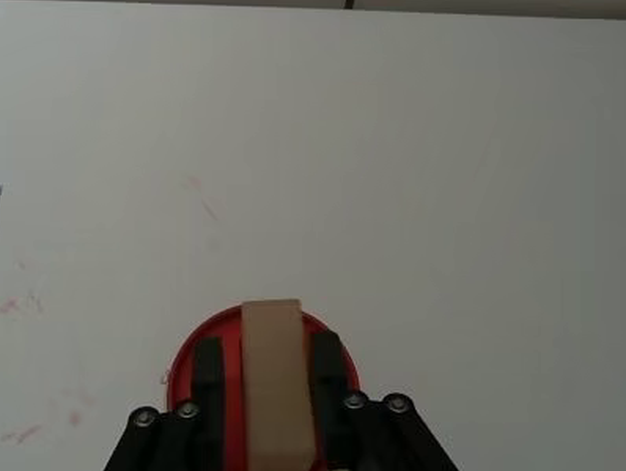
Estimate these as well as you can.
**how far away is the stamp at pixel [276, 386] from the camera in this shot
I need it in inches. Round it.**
Roughly 6 inches.

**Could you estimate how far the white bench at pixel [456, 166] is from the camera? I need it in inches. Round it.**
Roughly 12 inches.

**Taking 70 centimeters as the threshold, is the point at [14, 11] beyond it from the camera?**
No.

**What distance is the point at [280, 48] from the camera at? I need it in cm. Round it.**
Roughly 33 centimeters.

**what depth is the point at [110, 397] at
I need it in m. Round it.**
Roughly 0.22 meters.

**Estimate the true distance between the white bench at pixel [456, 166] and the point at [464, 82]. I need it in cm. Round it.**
Roughly 6 centimeters.

